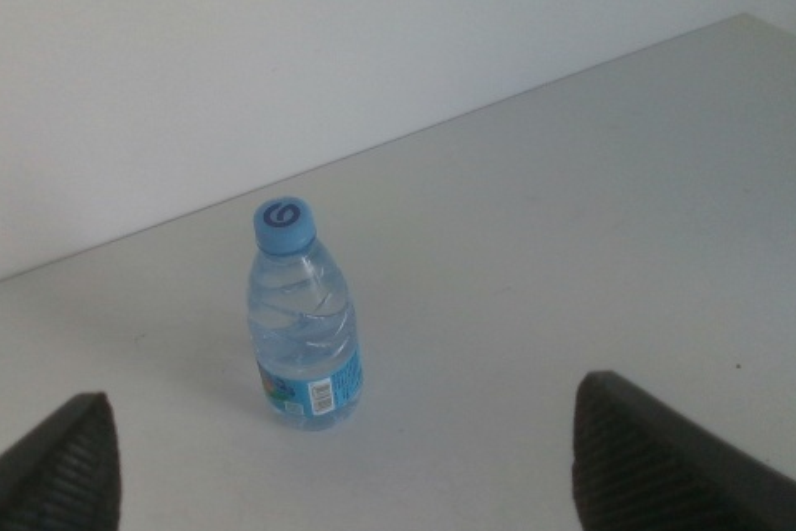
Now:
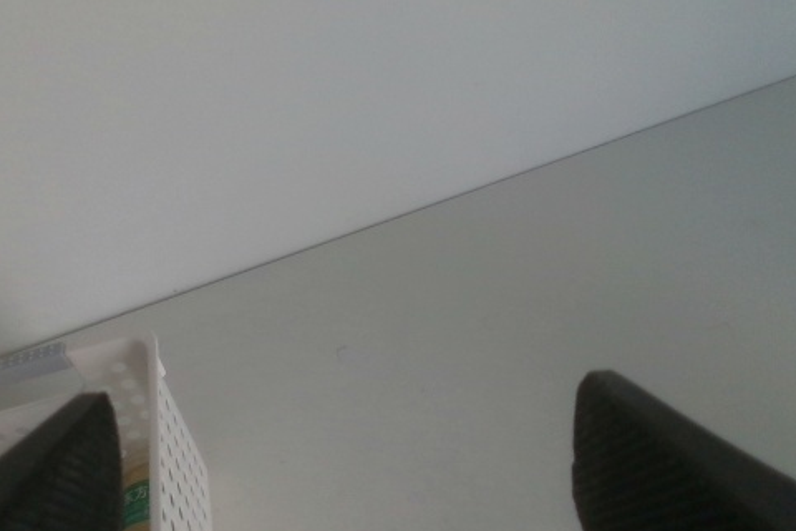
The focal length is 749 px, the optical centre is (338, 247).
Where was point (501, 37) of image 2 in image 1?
[284, 19]
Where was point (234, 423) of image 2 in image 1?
[12, 419]
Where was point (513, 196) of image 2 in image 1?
[312, 183]
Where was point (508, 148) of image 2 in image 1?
[304, 135]
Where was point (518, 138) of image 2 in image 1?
[312, 125]
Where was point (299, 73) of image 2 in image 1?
[75, 46]
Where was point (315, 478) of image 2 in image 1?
hidden
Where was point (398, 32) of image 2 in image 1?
[178, 7]
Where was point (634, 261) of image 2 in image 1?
[421, 236]
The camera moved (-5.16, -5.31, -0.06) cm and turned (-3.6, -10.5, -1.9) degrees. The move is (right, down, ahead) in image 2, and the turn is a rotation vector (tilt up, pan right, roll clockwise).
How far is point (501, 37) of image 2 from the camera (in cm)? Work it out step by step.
In image 1: (284, 19)
Lens distortion: small
Corrected for the turn = (284, 19) rotated by (3.6, 10.5, 1.9) degrees = (431, -34)
Disparity in y = -34 - 37 = -71 px
Pixels from centre = -34 - 247 = -281 px
Depth = (focal length · move down - pixels from centre · move ahead) / disparity = (749 · (-5.31) - (-281) · (-0.06)) / (-71) = (-3977.19 - 16.86) / (-71) = -3994.05 / (-71) = 56.3 cm
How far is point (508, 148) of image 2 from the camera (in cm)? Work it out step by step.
In image 1: (304, 135)
Lens distortion: small
Corrected for the turn = (304, 135) rotated by (3.6, 10.5, 1.9) degrees = (447, 86)
Disparity in y = 86 - 148 = -62 px
Pixels from centre = 86 - 247 = -161 px
Depth = (focal length · move down - pixels from centre · move ahead) / disparity = (749 · (-5.31) - (-161) · (-0.06)) / (-62) = (-3977.19 - 9.66) / (-62) = -3986.85 / (-62) = 64.3 cm
